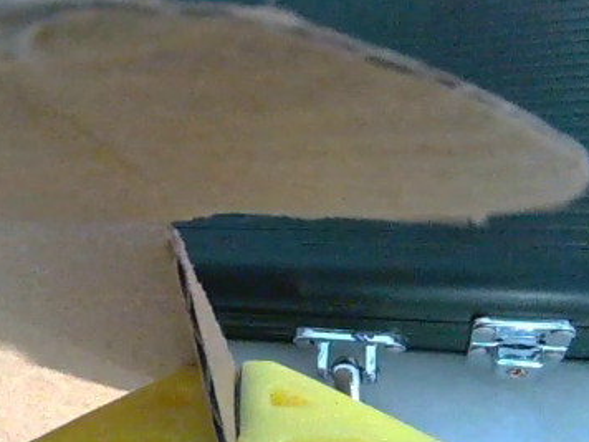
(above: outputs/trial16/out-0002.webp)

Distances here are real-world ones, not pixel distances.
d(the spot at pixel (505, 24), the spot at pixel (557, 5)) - 0.7 in
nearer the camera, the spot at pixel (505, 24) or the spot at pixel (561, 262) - the spot at pixel (561, 262)
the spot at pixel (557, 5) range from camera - 8.9 in
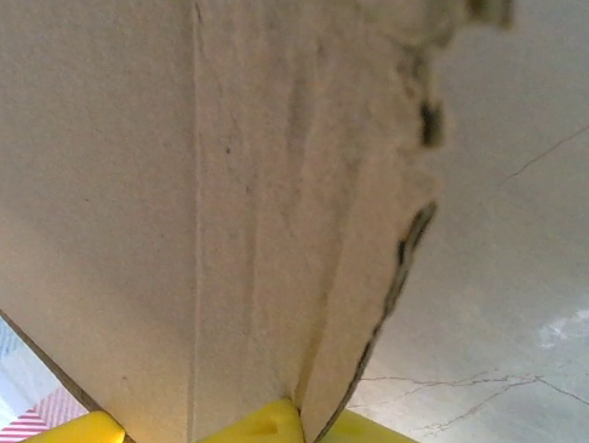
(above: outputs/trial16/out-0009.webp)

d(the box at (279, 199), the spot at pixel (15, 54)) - 4.0 in
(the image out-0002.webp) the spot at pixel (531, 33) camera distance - 8.7 in
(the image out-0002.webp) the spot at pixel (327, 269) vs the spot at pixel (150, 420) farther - the spot at pixel (327, 269)
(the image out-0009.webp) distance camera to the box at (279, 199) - 4.1 in
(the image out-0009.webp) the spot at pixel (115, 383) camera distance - 7.5 in
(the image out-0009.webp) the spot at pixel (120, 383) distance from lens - 7.4 in
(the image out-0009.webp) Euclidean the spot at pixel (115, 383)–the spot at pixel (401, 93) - 6.5 in
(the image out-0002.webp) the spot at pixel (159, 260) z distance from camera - 3.1 in
